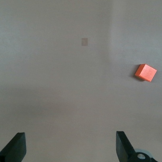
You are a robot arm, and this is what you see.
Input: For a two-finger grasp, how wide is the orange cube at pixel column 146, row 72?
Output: 63 mm.
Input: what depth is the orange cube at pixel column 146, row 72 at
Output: 553 mm.
